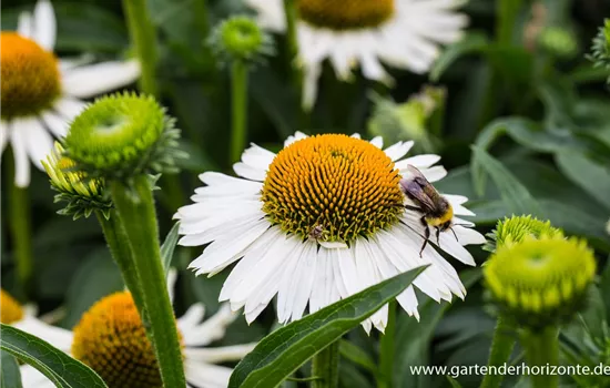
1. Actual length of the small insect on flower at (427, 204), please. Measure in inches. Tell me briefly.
1 in end to end.
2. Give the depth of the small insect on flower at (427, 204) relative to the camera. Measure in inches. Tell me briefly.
Close to 13 in.
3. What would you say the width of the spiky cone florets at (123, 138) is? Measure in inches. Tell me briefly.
Just about 1 in.
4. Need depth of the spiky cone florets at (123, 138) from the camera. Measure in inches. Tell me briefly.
It's roughly 11 in from the lens.
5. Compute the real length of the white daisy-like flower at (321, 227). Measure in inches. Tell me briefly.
3 in end to end.
